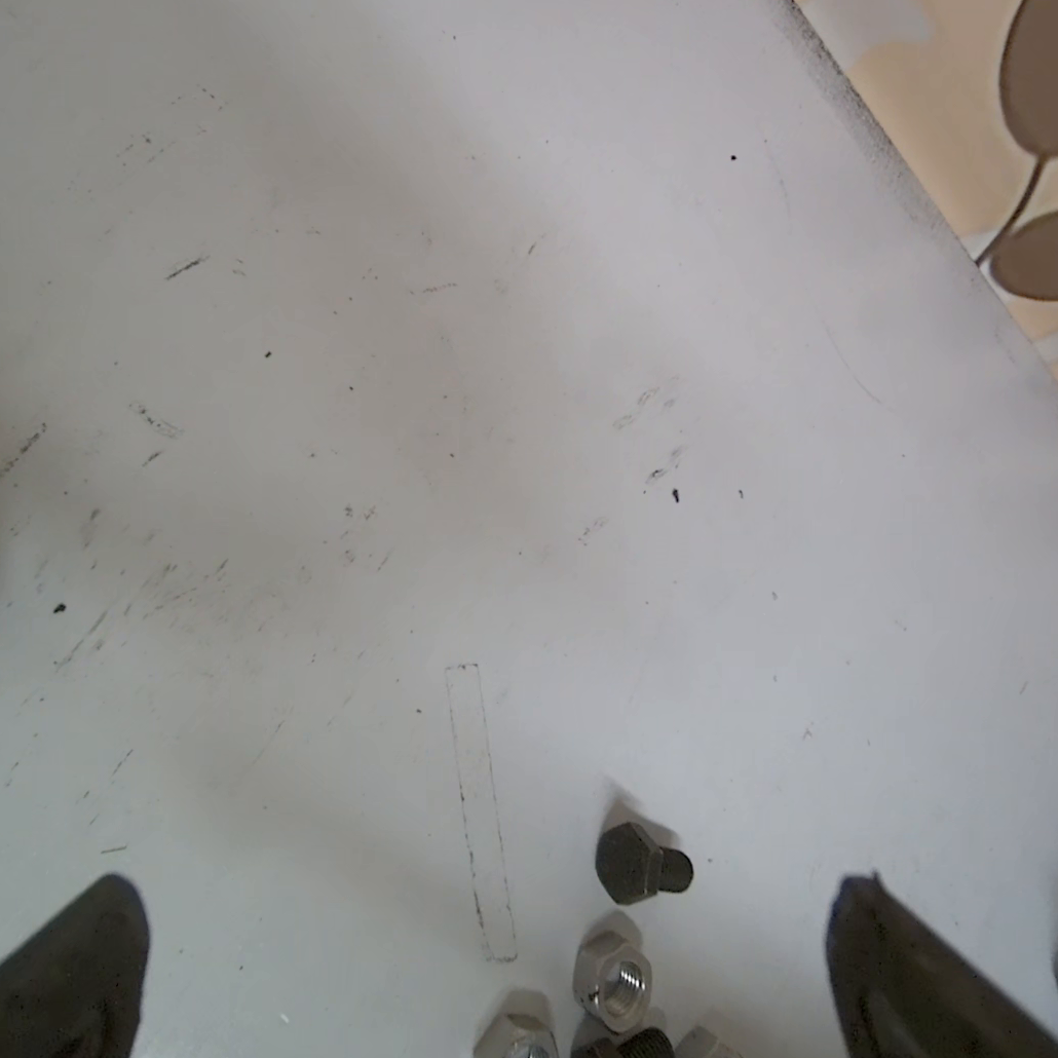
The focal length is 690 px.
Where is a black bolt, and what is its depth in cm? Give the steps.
Position in the image: (639, 867)
Endpoints: (596, 870), (680, 850)
Apparent size = √((680 - 596)² + (870 - 850)²) = 86 px
Real size ≈ 3.0 cm
Distance = focal length × real size / apparent size = 690 × 3.0 / 86 = 24.1 cm
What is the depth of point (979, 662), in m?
0.371
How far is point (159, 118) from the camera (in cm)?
20.8
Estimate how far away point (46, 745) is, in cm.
17.3
